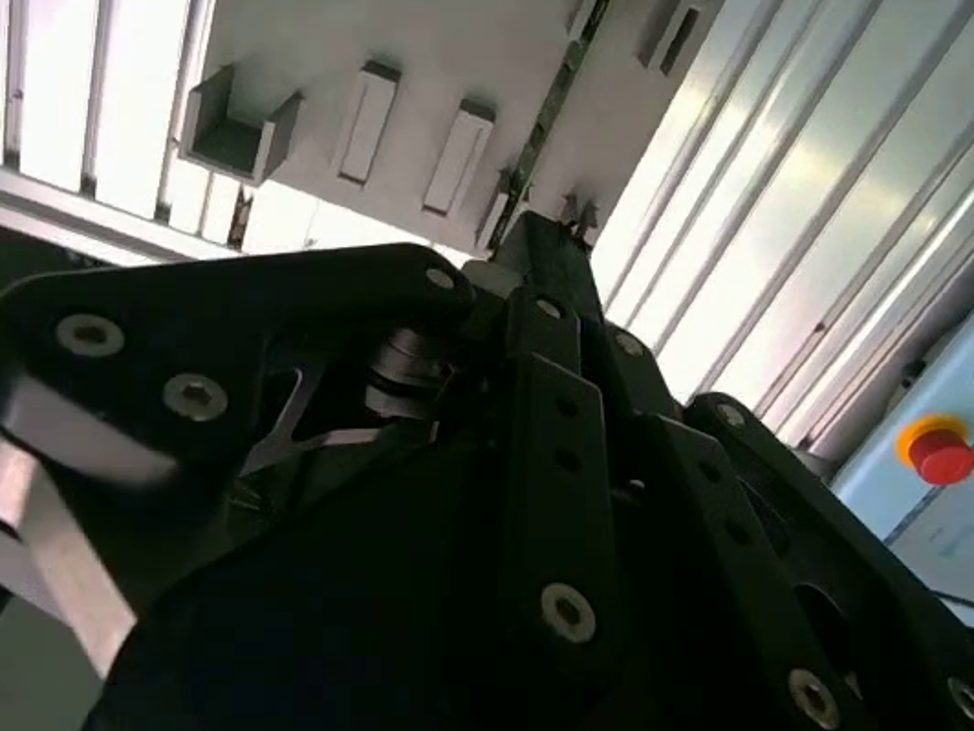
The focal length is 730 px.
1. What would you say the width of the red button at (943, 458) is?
26mm
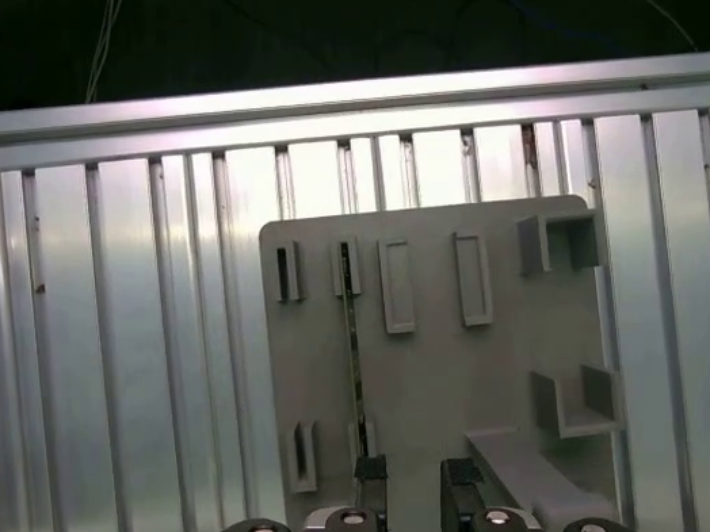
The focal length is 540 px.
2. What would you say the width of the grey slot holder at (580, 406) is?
48mm
